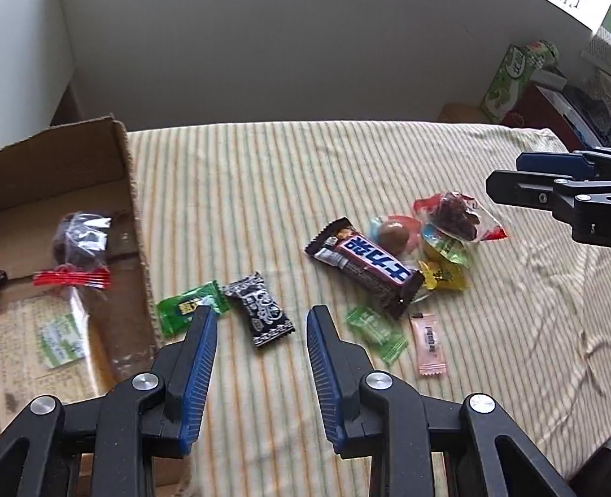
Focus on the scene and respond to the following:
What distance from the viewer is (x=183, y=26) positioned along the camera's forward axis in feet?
1.78

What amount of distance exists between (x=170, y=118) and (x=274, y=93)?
0.815 feet

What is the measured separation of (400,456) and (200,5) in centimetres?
70.6

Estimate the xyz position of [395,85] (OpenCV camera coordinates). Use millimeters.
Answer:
(239, -406, 791)

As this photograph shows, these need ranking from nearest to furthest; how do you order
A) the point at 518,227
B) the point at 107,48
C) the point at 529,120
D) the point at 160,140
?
the point at 160,140 < the point at 518,227 < the point at 107,48 < the point at 529,120

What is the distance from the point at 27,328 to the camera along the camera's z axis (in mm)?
150

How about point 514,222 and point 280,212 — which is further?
point 514,222

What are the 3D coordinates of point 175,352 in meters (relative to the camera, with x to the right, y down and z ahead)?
(-0.035, 0.029, 0.088)

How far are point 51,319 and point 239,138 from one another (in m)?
0.23

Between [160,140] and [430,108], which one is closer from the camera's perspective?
[160,140]

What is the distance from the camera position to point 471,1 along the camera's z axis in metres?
0.60

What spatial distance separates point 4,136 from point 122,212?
0.28 m

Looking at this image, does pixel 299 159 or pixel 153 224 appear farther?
pixel 299 159

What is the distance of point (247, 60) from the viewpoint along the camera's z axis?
2.128 ft

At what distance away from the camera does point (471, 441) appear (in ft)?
0.19

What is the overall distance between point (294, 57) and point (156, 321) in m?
0.69

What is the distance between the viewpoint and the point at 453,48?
0.72m

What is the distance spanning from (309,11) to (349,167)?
1.582 feet

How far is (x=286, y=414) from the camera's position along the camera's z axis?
19.4cm

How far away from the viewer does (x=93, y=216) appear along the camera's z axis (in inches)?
7.83

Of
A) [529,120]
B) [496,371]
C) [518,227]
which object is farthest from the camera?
[529,120]

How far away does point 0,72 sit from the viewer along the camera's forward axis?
10.74 inches

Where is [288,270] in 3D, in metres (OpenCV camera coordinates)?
(-0.012, 0.016, 0.249)
